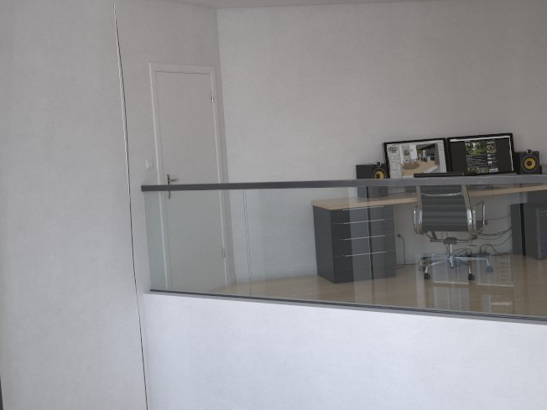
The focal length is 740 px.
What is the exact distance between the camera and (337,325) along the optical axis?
17.4 feet

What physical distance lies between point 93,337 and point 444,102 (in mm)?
4349

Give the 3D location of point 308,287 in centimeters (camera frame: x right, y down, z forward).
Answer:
(25, 60, 551)

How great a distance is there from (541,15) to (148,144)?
15.0ft

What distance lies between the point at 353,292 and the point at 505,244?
3.66 feet

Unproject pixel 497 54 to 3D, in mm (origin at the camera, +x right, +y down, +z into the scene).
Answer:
(2363, -1587, 7943)

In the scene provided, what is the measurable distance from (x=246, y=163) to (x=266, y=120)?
47 cm

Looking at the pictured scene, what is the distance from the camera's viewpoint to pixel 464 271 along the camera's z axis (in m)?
4.91

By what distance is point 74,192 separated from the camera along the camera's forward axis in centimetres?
552

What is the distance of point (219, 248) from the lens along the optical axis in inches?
231

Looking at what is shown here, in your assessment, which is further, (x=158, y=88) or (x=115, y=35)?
(x=158, y=88)

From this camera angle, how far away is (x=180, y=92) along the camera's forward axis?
6652 mm

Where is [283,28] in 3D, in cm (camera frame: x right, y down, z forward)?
(10, -176, 734)

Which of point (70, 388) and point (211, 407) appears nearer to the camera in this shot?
point (70, 388)

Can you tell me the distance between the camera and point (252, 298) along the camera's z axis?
227 inches

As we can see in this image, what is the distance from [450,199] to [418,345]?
0.99 m

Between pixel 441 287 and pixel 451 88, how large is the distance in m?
3.42

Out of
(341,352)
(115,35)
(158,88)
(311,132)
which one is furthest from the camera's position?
(311,132)

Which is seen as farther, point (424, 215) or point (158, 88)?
point (158, 88)

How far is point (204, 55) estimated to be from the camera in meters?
6.97

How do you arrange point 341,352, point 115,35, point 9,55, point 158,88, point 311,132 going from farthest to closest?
point 311,132, point 158,88, point 115,35, point 341,352, point 9,55

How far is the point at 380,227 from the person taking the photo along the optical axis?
17.0 ft

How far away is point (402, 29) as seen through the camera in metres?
7.65
